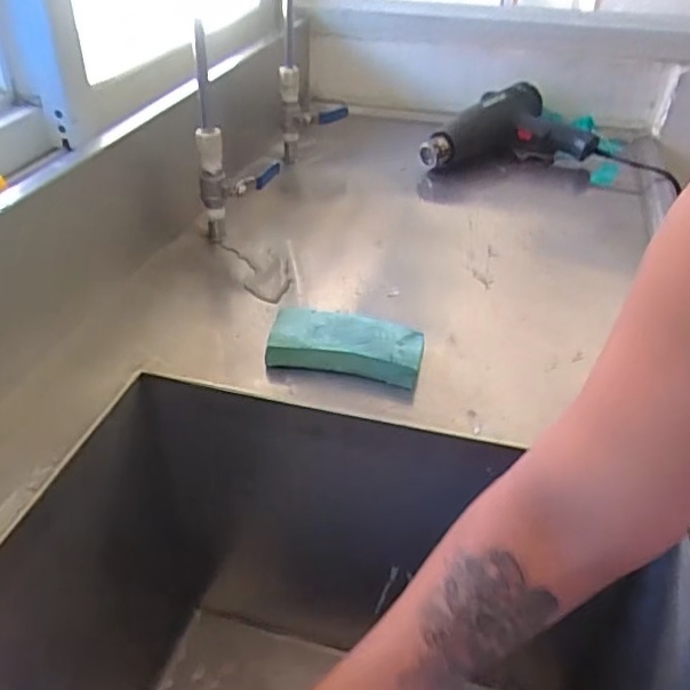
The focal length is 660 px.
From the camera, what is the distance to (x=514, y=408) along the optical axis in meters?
0.568

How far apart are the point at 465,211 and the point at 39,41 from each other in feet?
1.768

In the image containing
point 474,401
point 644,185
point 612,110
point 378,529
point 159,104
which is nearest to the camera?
point 474,401

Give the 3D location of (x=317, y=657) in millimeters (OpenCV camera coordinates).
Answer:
(-33, 365, 772)

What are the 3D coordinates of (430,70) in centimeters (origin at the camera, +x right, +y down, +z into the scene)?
(13.2, -42.6, 102.6)

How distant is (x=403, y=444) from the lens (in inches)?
22.02

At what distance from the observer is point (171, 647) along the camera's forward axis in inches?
29.88

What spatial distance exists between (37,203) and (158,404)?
199 millimetres

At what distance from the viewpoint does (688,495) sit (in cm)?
34.6

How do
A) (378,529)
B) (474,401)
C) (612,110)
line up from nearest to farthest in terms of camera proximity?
1. (474,401)
2. (378,529)
3. (612,110)

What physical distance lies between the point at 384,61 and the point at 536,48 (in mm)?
238

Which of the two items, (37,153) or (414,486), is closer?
(414,486)

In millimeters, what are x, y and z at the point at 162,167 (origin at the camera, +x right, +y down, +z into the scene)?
(-200, -195, 725)

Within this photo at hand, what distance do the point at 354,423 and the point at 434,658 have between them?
0.202 metres

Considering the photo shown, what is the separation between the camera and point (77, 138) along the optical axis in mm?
667

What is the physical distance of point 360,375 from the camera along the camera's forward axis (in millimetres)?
585

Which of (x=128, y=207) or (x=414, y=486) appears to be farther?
(x=128, y=207)

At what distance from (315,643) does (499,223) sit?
57.8 cm

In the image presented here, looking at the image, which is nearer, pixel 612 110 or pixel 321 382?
pixel 321 382

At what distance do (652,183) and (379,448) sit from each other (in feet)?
1.924

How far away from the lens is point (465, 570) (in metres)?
0.406

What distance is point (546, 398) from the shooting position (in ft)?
1.901

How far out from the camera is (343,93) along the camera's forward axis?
42.08 inches
